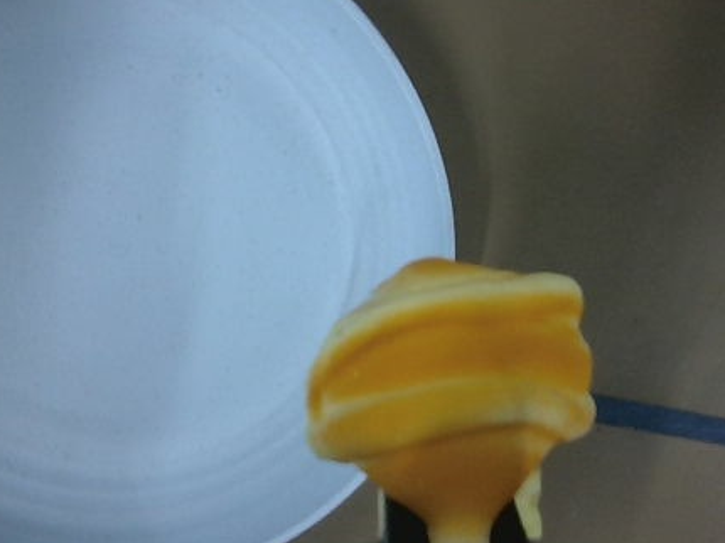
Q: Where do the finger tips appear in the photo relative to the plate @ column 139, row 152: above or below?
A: Below.
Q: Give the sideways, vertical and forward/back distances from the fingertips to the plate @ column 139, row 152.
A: Left by 8.4 cm, up by 7.1 cm and forward by 7.7 cm.
